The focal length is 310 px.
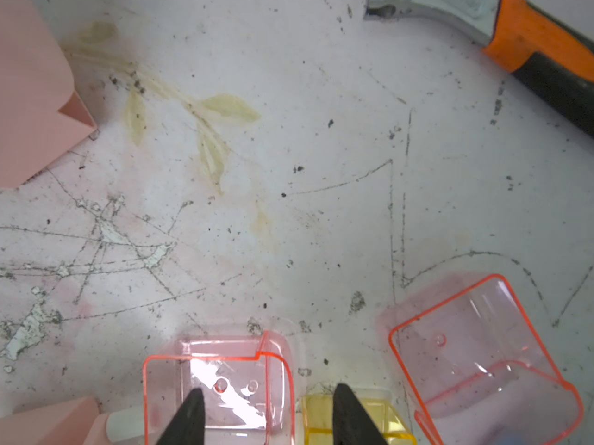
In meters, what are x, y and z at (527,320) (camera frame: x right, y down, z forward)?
(0.106, 0.043, 0.156)

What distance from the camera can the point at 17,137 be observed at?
0.365ft

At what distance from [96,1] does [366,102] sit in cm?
14.2

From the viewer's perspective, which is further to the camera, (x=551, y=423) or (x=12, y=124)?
(x=551, y=423)

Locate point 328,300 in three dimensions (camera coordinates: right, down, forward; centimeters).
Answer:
(1.4, 3.5, 15.3)

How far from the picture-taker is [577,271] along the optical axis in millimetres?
160

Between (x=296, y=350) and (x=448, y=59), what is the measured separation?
0.149 metres

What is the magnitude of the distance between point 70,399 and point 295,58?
19.5 centimetres

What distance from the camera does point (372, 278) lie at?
0.155 meters

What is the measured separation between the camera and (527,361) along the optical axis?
0.159 metres

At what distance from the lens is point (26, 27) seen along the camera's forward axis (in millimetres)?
95

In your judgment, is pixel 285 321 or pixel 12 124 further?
pixel 285 321

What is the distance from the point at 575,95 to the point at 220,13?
0.162 m

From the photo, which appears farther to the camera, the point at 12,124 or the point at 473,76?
the point at 473,76

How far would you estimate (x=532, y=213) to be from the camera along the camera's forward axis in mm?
159

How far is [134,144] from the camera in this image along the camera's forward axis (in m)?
0.148

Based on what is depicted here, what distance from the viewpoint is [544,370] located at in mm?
159
